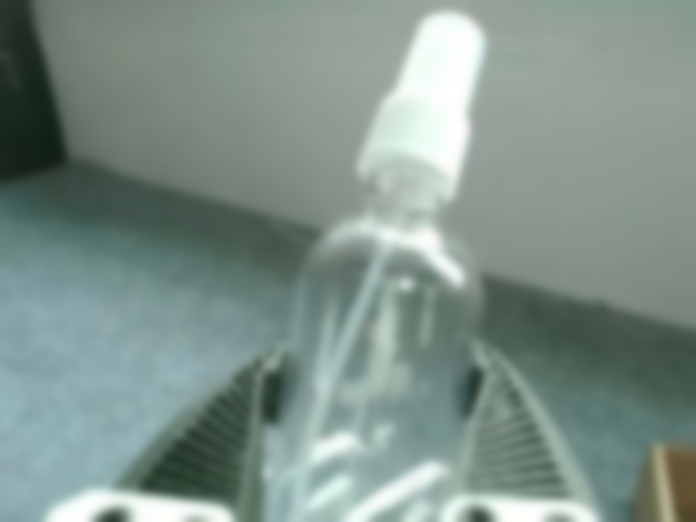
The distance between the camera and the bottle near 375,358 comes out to 10.1cm.
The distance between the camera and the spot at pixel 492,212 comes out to 44.9cm.
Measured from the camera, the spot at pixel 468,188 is 45.0cm away.
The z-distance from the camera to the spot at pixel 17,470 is 27.0cm.
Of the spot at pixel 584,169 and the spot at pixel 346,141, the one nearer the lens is the spot at pixel 584,169.
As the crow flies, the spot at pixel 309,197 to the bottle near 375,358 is 44.5cm.
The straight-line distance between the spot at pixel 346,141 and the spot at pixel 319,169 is 4.5cm.
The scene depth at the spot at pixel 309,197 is 53.3cm.
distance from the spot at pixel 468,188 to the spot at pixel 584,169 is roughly 9.7cm
